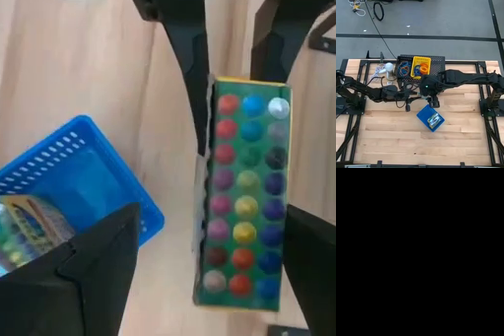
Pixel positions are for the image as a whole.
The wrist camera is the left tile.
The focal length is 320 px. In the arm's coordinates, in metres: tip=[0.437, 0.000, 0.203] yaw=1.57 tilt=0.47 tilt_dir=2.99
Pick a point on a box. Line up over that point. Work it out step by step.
Box: at (245, 192)
Going straight down, the gripper lands at: (214, 214)
Offset right in the image ≈ 0.006 m
Offset up in the image ≈ 0.007 m
Image right, in the arm's axes = (cos(yaw), sin(yaw)) = (cos(1.57), sin(1.57)) = (0.001, 1.000)
Image up, in the arm's axes = (-sin(yaw), cos(yaw)) = (-1.000, 0.001)
Move = offset right × image right + offset up × image up = 0.006 × (0.001, 1.000) + 0.007 × (-1.000, 0.001) = (-0.007, 0.006) m
Target = tip + move = (0.437, 0.000) + (-0.007, 0.006) = (0.430, 0.006) m
Length of the move = √((-0.007)² + 0.006²) = 0.009 m
Lined up before the move (within 0.02 m)? 0.009 < 0.02, so yes
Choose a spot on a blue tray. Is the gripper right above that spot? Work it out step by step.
Blue tray: at (69, 189)
Going straight down, the gripper lands at: (214, 214)
Offset right in the image ≈ -0.104 m
Offset up in the image ≈ 0.010 m
Image right, in the arm's axes = (cos(yaw), sin(yaw)) = (cos(1.57), sin(1.57)) = (0.001, 1.000)
Image up, in the arm's axes = (-sin(yaw), cos(yaw)) = (-1.000, 0.001)
Move = offset right × image right + offset up × image up = -0.104 × (0.001, 1.000) + 0.010 × (-1.000, 0.001) = (-0.010, -0.104) m
Target = tip + move = (0.437, 0.000) + (-0.010, -0.104) = (0.427, -0.104) m
Length of the move = √((-0.010)² + (-0.104)²) = 0.104 m
Lined up (within 0.02 m)? 0.104 ≥ 0.02, so no
